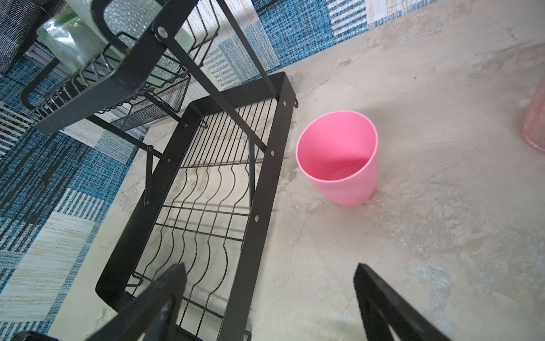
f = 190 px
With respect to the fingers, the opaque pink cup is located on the right.
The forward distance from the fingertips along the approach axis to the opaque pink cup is 18.0cm.
